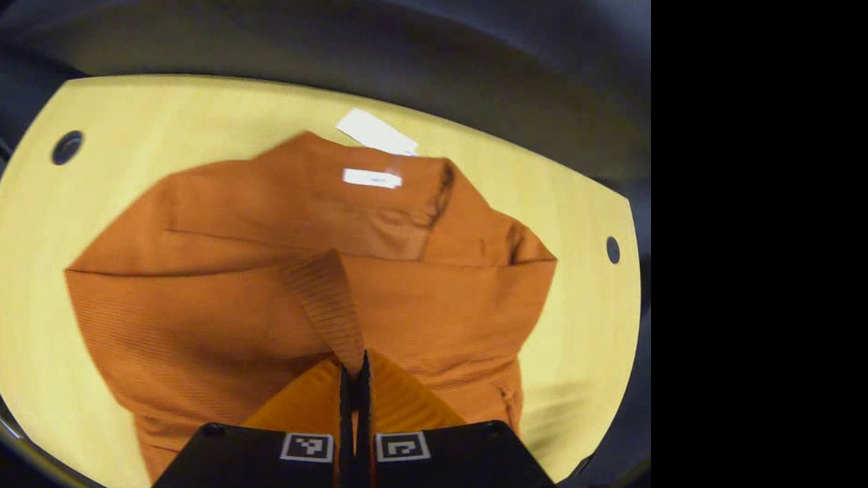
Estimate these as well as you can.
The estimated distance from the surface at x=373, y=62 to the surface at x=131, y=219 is 27 cm.
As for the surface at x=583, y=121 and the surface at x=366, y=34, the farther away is the surface at x=583, y=121.
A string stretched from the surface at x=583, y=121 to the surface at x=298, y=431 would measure 40 cm.
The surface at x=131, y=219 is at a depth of 22 cm.
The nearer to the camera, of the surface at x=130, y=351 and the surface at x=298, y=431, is the surface at x=298, y=431.
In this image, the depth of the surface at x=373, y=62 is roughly 22 cm.
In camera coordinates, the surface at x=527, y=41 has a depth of 13 cm.
